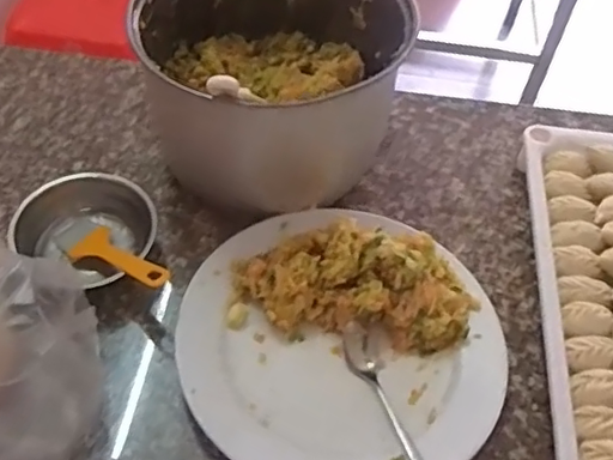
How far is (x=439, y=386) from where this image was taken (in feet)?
1.725

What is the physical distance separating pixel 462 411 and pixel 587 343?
10.8 cm

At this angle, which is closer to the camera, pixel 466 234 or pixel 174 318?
pixel 174 318

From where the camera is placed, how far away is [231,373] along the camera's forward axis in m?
0.521

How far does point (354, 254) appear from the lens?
1.749 feet

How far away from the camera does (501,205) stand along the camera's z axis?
2.169ft

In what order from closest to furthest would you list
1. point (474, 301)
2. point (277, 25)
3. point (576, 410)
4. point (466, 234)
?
1. point (576, 410)
2. point (474, 301)
3. point (466, 234)
4. point (277, 25)

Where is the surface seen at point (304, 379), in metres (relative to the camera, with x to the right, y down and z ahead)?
(-0.003, 0.114, 0.529)

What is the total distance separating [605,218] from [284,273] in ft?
0.907

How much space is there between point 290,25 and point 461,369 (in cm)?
37.7

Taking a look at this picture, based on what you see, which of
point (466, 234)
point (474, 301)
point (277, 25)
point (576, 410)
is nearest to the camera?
point (576, 410)

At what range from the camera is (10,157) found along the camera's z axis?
66.7cm

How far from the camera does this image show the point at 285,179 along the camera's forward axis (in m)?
0.584

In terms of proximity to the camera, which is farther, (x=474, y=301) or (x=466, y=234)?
(x=466, y=234)

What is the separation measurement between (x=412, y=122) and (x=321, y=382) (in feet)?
1.019

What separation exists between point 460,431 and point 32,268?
328 mm

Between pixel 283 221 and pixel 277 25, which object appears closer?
pixel 283 221

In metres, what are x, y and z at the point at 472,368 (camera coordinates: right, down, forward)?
(0.124, 0.105, 0.534)

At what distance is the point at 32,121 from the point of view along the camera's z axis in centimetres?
69.6

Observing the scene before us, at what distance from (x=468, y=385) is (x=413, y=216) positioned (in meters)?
0.180

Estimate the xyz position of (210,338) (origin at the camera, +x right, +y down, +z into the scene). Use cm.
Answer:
(-7.6, 8.5, 53.4)

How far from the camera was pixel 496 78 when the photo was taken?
193.1cm

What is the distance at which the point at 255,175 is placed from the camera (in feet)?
1.910
